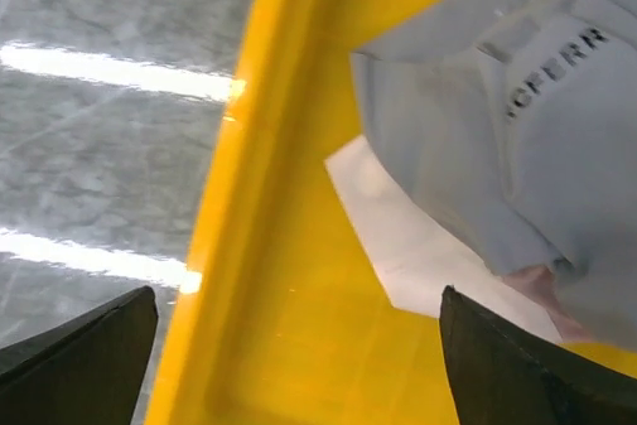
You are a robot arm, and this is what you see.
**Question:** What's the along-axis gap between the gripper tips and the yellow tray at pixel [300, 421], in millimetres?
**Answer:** Roughly 22 millimetres ahead of the tips.

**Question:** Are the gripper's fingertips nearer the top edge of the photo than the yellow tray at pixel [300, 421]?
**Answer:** Yes.

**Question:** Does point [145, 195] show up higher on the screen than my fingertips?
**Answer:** Yes.

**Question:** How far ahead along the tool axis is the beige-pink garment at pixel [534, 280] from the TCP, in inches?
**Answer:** Roughly 2.2 inches ahead of the tips.

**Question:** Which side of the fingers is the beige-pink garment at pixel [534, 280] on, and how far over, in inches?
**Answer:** Maybe 4.4 inches to the right.

